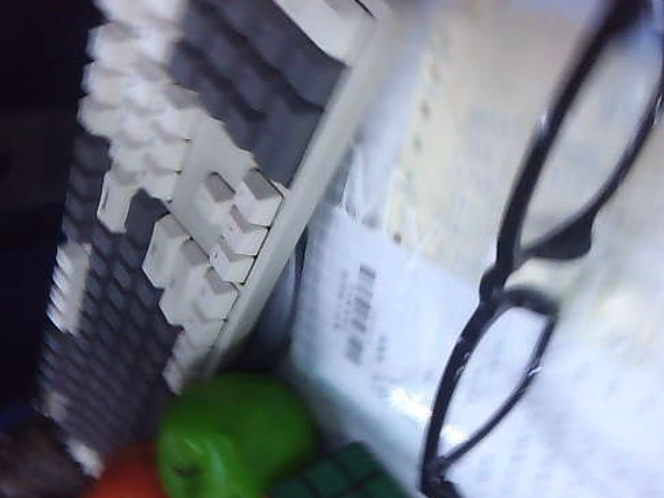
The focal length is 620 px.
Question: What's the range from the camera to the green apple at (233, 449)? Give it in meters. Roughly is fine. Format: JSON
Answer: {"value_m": 0.28}

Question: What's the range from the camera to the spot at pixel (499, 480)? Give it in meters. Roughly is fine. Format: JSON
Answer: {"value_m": 0.23}

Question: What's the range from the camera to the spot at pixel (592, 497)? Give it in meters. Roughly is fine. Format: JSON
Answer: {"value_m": 0.20}

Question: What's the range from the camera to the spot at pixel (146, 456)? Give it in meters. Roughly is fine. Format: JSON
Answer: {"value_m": 0.34}

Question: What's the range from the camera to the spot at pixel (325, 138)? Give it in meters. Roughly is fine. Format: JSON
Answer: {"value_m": 0.23}

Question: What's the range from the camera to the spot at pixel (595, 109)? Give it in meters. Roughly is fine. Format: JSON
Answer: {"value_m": 0.18}

